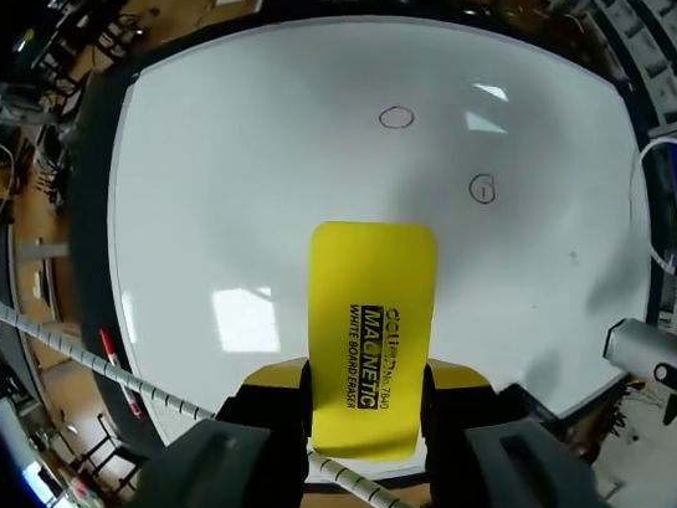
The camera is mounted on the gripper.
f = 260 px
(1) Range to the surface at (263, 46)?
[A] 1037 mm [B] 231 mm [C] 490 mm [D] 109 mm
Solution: B
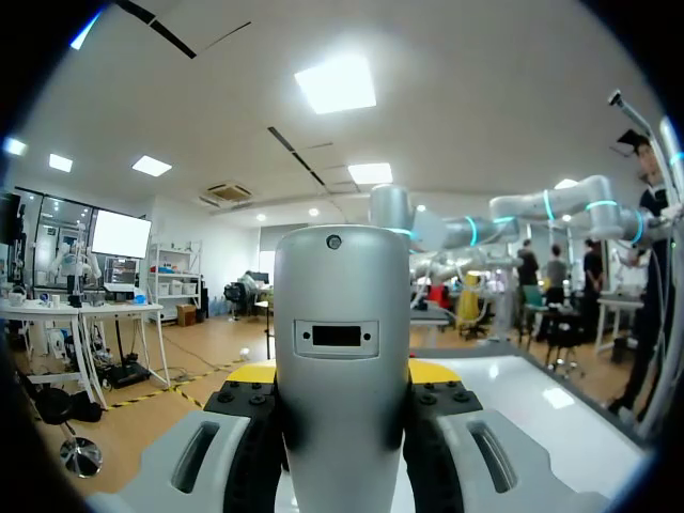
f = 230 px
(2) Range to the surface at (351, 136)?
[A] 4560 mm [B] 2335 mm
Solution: B
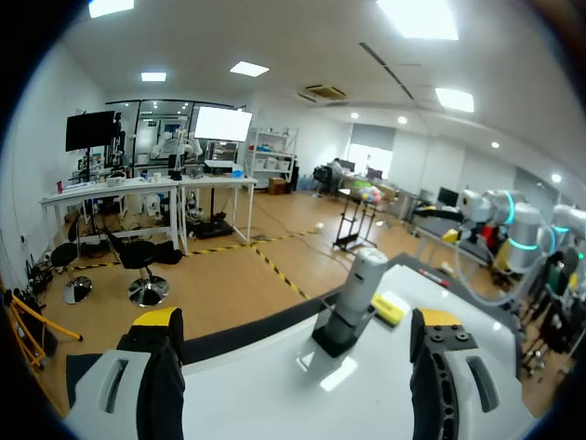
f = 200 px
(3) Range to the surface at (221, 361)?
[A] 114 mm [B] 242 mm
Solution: B
